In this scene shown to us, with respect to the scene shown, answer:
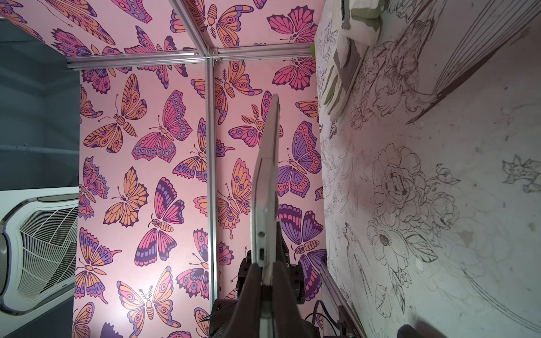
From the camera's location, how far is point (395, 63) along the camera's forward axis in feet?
0.778

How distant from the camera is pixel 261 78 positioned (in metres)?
0.735

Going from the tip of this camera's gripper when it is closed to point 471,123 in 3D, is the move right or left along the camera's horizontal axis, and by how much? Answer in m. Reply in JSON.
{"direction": "right", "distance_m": 0.162}

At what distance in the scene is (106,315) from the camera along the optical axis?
714mm

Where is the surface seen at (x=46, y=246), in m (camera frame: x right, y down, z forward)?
(-1.814, 0.629, 1.572)

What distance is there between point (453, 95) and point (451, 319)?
19.0 centimetres

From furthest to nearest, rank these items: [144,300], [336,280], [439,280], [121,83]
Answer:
1. [121,83]
2. [144,300]
3. [336,280]
4. [439,280]

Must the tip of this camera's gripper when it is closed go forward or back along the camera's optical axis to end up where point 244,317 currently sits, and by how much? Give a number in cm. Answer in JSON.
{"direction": "back", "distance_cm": 3.2}

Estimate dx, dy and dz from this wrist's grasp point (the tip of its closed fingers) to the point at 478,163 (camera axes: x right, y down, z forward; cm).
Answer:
(16.4, -5.2, 5.1)

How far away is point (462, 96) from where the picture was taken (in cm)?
15.7

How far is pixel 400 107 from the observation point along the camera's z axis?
0.232 m

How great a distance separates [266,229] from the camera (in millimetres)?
82

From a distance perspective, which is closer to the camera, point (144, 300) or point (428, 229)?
point (428, 229)

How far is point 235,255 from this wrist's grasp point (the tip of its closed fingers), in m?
0.669

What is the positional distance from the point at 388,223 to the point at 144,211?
2.620ft

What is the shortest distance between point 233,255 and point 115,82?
31.16 inches

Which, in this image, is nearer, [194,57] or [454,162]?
[454,162]

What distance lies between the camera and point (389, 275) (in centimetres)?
26.9

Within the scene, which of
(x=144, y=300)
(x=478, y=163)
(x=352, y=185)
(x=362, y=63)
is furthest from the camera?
(x=144, y=300)

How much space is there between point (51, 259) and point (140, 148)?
1765 millimetres

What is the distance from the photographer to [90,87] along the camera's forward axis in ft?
2.513

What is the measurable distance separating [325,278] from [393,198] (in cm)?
48.5

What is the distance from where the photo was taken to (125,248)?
2.389 feet

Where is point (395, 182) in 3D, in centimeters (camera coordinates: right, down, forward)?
(16.9, 2.1, 24.7)

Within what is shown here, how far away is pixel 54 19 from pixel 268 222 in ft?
3.026

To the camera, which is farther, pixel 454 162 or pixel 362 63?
pixel 362 63

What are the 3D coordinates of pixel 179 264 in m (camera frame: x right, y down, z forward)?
(-0.322, 0.344, 0.712)
